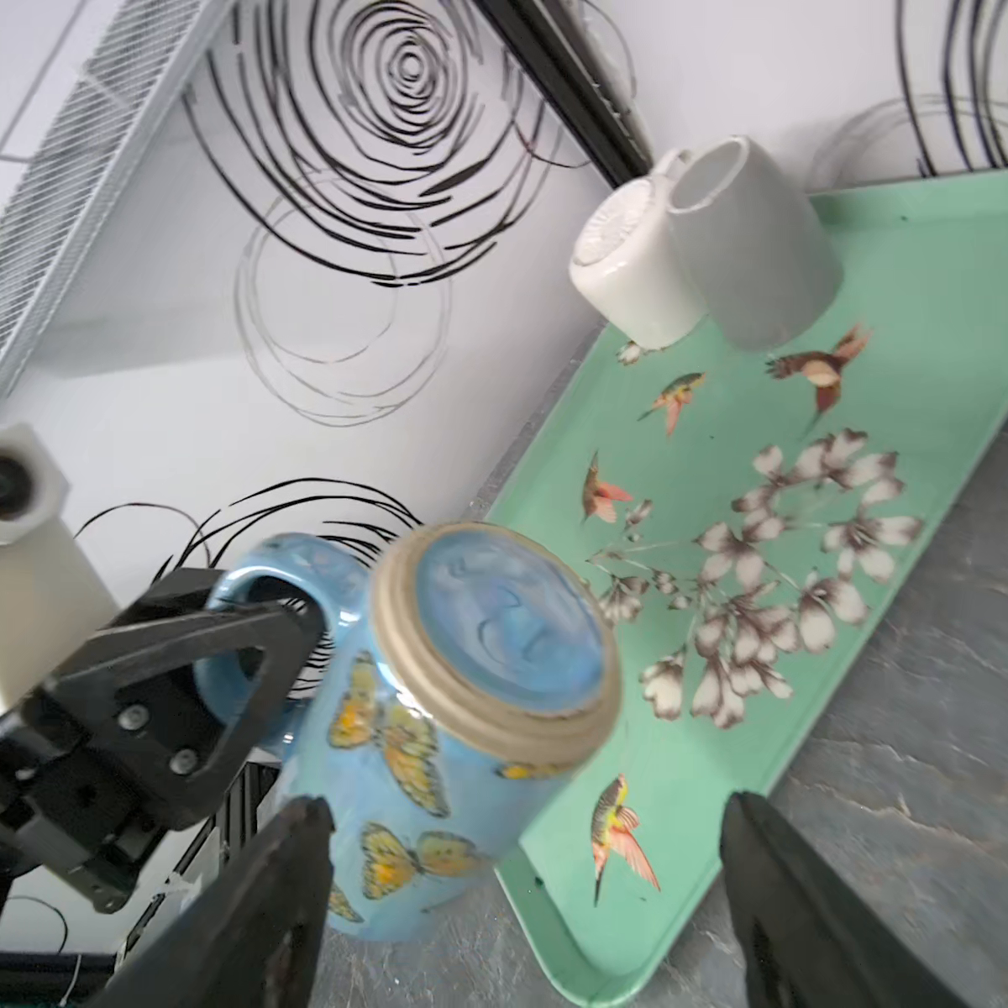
Panning which way, left or right, would carry the mug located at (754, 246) out of view before it ever reaches the centre?
=> Left.
If the mug were slid straight up to the top edge of the photo, would it still be in the right half?
=> Yes.
